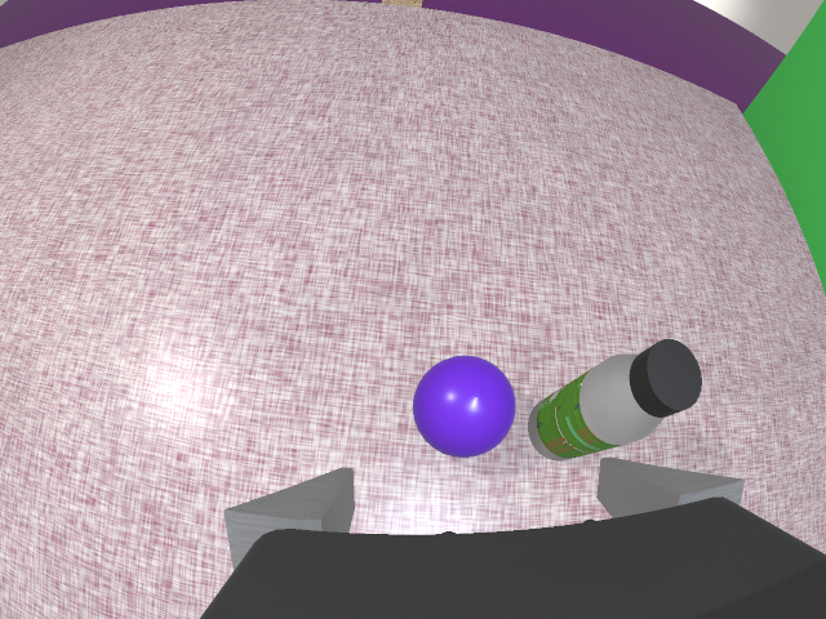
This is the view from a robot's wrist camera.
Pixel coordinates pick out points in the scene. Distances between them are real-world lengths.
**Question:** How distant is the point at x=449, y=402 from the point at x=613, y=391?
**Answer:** Approximately 7.6 cm

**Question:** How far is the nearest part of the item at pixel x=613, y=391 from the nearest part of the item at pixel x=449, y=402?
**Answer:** Approximately 2.0 cm

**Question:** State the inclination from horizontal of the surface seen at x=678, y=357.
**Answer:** Approximately 0 deg

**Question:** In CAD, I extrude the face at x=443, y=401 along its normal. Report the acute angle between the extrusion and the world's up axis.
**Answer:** Approximately 35 deg

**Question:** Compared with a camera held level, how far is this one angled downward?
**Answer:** Approximately 64 deg

